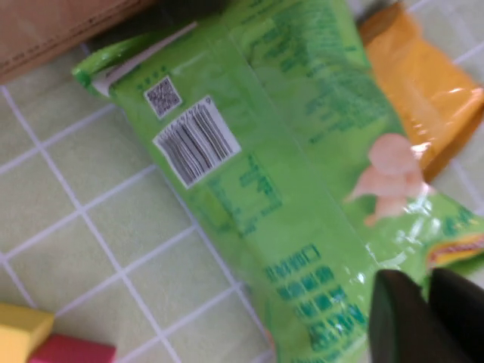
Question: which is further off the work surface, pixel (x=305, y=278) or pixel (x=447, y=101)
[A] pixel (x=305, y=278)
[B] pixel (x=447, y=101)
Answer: A

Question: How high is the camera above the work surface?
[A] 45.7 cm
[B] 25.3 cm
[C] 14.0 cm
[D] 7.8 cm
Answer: B

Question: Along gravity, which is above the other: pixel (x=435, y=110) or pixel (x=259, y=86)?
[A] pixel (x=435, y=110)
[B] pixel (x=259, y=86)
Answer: B

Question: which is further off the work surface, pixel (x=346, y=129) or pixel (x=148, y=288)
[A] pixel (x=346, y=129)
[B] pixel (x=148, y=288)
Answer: A

